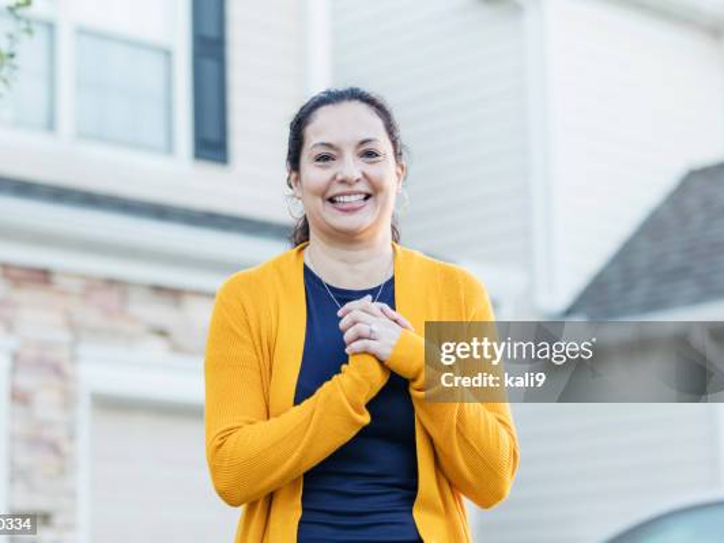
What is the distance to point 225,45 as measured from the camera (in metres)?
10.9

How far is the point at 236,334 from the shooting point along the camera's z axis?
3.04m

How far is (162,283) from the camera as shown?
32.0 feet

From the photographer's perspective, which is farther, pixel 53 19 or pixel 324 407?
pixel 53 19

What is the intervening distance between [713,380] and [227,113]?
14.4 feet

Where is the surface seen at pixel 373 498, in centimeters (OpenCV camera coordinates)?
(2, 40, 290)

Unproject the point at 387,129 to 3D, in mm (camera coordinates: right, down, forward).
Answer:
(48, -270, 3139)

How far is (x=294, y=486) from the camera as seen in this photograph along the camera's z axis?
292 centimetres

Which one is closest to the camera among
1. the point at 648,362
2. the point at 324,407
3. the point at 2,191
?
the point at 324,407

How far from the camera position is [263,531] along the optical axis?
2.94 metres

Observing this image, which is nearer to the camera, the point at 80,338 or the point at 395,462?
the point at 395,462

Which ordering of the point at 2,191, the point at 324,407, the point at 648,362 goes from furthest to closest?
the point at 648,362 > the point at 2,191 > the point at 324,407

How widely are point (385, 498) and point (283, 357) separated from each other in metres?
0.32

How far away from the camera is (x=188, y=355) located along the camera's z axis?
32.3 ft

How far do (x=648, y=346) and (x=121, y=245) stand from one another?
17.5ft

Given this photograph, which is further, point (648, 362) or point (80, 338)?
point (648, 362)

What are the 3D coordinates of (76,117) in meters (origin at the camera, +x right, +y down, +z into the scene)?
(-1.74, -0.94, 10.00)

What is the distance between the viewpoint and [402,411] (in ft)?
9.62

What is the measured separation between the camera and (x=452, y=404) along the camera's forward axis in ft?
9.35

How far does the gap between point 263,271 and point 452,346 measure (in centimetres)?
41

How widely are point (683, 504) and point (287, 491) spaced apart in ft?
15.9

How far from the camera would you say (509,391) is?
353 centimetres

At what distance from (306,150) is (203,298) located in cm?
691
